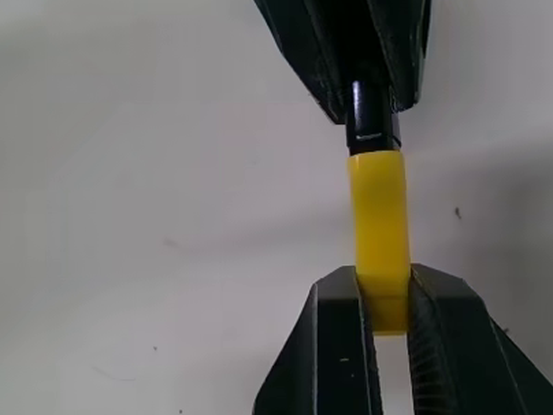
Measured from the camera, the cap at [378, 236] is 9.2 cm away.
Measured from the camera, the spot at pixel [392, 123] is 9.7 cm away.
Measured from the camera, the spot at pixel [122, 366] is 14.5 cm away.
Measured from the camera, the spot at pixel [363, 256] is 9.2 cm away.
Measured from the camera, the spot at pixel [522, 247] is 15.1 cm away.
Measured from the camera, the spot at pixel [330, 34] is 9.3 cm away.
